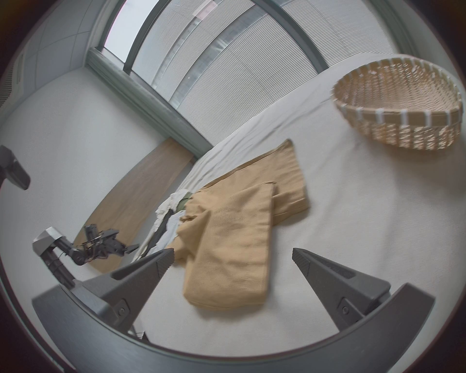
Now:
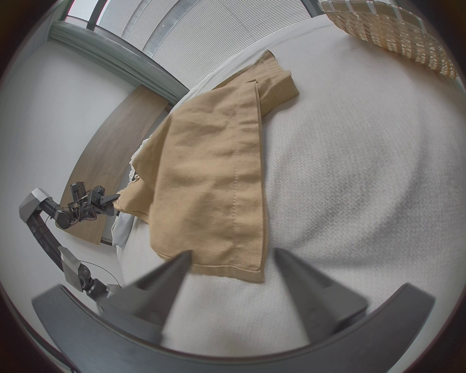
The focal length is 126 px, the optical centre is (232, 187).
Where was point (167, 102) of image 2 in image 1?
[192, 155]
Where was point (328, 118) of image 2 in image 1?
[324, 238]
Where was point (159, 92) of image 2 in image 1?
[185, 145]
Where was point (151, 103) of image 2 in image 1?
[178, 155]
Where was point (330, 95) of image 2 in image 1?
[329, 215]
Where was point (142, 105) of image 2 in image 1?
[170, 156]
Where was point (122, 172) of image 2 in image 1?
[145, 216]
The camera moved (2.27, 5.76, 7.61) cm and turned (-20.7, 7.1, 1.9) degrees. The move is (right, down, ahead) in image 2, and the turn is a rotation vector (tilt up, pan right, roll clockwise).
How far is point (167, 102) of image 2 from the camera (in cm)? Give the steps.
Match in image 1: (192, 155)
Lens distortion: too large to triangulate
Estimated depth: about 113.4 cm
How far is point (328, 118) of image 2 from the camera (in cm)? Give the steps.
Match in image 1: (324, 238)
Lens distortion: too large to triangulate
Estimated depth: about 7.1 cm
